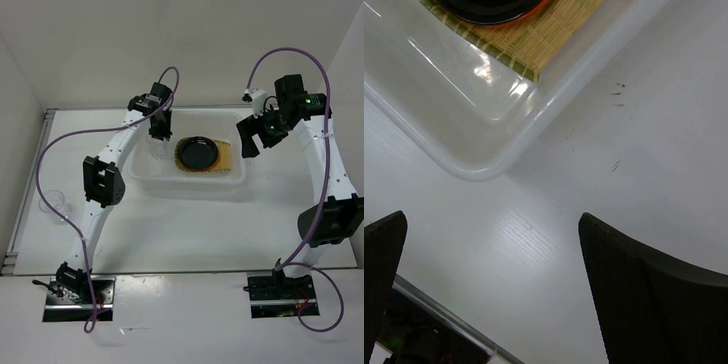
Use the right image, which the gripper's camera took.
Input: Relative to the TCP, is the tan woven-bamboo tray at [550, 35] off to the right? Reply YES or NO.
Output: YES
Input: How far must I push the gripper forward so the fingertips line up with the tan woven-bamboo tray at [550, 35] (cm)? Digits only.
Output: 23.5
